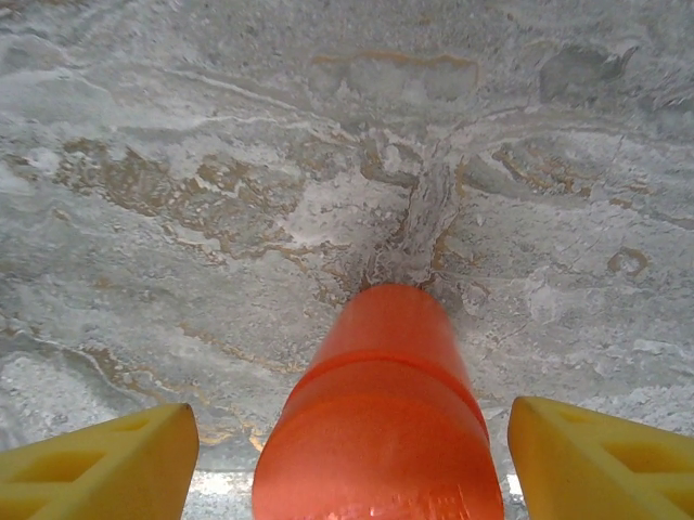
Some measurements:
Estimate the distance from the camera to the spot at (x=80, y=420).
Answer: Roughly 22.1 cm.
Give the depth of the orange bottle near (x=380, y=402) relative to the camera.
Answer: Roughly 7.9 cm.
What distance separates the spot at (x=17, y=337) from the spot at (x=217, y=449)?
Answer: Roughly 12.1 cm.
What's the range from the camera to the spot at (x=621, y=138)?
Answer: Roughly 16.5 cm.
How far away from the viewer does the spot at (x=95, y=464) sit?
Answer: Roughly 6.6 cm.
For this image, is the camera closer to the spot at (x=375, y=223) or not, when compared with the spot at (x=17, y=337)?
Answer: Yes.
